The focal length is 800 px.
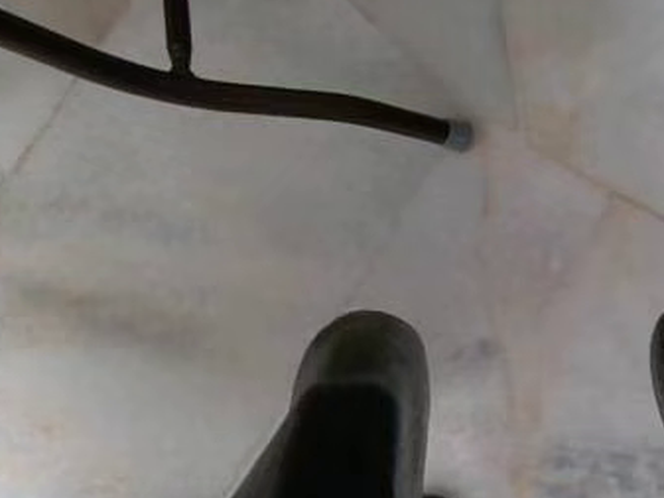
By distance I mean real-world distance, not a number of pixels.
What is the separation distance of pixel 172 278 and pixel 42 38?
23.9 centimetres

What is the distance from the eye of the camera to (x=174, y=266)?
0.701 m

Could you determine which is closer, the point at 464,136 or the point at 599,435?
the point at 599,435

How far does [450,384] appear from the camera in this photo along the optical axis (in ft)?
2.089

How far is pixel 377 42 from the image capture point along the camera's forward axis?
0.710 meters

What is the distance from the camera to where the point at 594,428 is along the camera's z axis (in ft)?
1.988

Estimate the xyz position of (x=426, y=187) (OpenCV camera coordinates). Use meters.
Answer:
(0.081, -0.051, 0.674)

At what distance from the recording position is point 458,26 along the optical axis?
2.296ft

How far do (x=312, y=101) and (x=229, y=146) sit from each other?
0.123m

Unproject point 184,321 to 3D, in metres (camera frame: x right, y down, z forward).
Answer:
(-0.122, 0.063, 0.690)

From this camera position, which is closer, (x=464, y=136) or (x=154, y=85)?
(x=154, y=85)

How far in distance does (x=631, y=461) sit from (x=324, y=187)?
1.117ft

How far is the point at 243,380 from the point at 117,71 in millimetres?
261

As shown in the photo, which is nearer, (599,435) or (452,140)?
(599,435)

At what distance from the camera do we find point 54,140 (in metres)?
0.746

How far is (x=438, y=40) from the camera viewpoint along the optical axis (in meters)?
0.700

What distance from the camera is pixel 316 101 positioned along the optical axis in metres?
0.619

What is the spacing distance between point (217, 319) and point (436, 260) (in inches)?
7.49

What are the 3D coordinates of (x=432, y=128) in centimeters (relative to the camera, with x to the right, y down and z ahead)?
(8.4, -9.9, 66.3)

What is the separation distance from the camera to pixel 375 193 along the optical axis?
68.2cm

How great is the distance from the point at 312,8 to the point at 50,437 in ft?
1.418
